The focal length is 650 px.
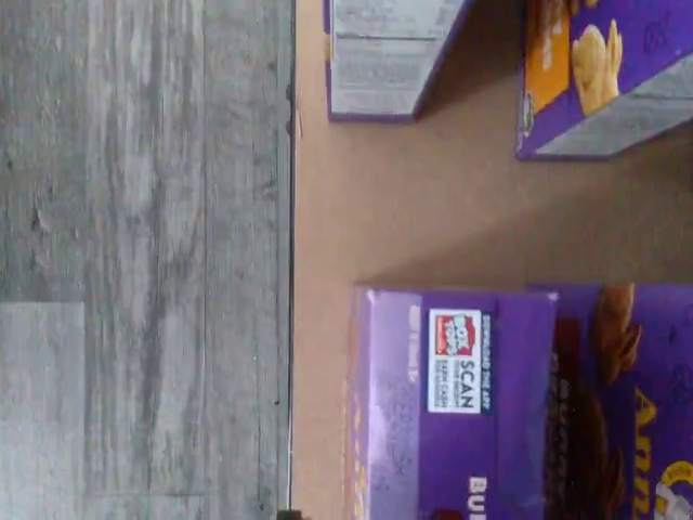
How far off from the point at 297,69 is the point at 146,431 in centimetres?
24.5

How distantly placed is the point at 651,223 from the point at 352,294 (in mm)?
172

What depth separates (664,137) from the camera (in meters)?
0.36

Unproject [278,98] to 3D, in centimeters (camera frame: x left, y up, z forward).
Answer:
(5.1, 11.4, 42.9)

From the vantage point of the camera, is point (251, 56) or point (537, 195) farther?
point (251, 56)

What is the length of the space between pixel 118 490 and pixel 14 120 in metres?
0.25

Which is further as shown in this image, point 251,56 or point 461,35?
point 251,56

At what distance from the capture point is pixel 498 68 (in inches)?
14.27

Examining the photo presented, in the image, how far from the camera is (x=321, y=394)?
0.36 m

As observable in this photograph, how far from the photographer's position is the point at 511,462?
0.513 ft

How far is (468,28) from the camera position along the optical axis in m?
0.36

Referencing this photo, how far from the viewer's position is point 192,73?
42.7 cm

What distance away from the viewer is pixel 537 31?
32.6cm

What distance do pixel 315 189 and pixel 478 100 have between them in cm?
10.2

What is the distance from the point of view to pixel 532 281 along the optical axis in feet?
1.19

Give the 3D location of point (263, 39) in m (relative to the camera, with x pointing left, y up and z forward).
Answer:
(0.060, 0.152, 0.429)

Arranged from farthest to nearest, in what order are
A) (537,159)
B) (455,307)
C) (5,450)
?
(5,450) > (537,159) > (455,307)

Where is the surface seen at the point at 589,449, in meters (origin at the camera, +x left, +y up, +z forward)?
(-0.093, -0.070, 0.262)

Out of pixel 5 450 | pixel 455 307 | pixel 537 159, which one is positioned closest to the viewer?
pixel 455 307

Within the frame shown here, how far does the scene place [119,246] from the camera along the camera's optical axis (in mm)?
424

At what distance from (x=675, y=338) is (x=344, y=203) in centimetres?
19.8

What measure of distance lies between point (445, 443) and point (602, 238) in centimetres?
24.4

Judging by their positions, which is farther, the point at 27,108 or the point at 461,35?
the point at 27,108
